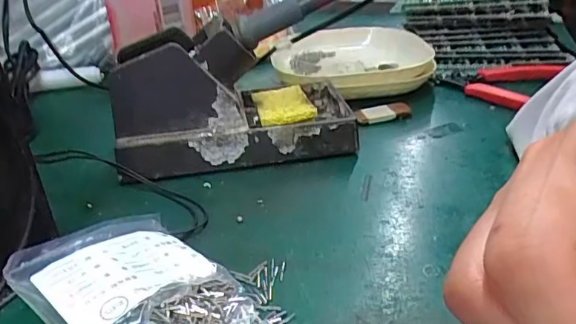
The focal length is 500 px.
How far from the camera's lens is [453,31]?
0.49 metres

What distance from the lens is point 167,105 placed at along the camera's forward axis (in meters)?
0.31

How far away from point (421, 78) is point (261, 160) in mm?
174

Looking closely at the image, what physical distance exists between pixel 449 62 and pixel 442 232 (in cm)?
27.3

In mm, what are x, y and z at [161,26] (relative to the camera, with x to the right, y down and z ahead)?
(-111, -119, 436)

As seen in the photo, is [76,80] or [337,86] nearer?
[337,86]

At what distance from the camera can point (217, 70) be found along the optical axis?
12.31 inches

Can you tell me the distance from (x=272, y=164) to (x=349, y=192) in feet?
0.19

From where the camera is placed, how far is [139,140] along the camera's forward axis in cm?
31.8

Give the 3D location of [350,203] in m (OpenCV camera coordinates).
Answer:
(0.037, 0.024, 0.292)

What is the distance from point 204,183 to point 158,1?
19.7 cm

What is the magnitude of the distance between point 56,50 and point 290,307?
390mm

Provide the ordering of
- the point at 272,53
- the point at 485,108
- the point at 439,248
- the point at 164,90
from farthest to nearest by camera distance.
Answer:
the point at 272,53, the point at 485,108, the point at 164,90, the point at 439,248

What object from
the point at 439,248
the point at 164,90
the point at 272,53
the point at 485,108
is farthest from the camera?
the point at 272,53

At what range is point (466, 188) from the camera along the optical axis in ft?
0.99

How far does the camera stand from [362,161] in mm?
329

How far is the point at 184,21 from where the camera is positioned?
45.2 centimetres

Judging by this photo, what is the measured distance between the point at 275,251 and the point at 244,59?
13.2 centimetres

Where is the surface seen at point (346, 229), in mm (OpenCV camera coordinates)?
(31, 36, 268)

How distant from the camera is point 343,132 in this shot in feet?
1.08

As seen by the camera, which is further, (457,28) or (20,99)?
(457,28)

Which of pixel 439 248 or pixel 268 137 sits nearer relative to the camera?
pixel 439 248

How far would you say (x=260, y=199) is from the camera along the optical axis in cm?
29.8
